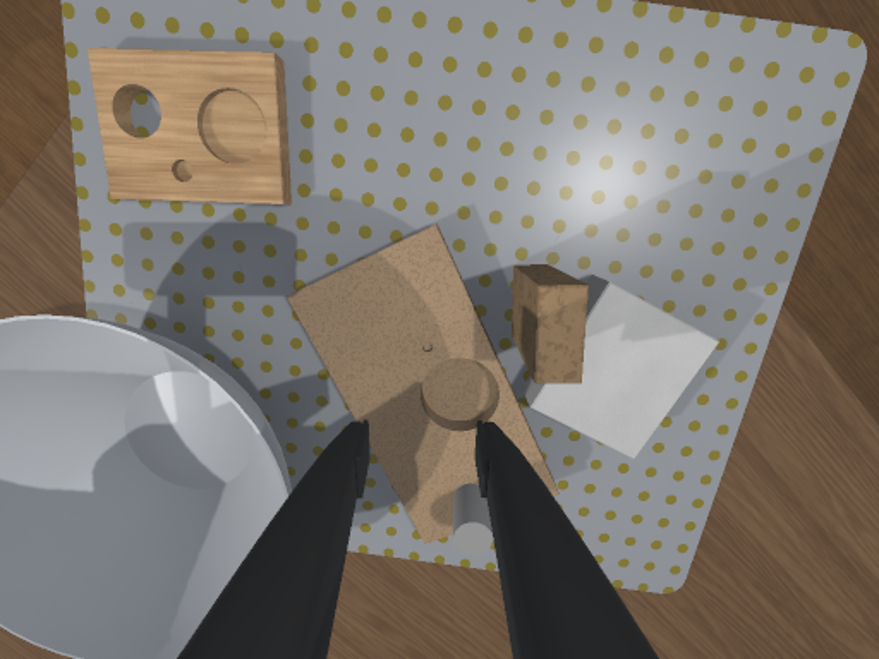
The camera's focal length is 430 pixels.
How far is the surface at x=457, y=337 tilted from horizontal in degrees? 0
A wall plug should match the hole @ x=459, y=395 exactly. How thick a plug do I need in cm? 4
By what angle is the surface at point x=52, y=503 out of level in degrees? 54
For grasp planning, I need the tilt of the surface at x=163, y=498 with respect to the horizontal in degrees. 47
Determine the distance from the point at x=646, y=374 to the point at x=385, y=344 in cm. 13
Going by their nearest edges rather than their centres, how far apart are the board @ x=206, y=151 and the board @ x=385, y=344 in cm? 4
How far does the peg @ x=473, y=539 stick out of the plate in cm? 3
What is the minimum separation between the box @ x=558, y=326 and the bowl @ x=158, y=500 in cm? 11
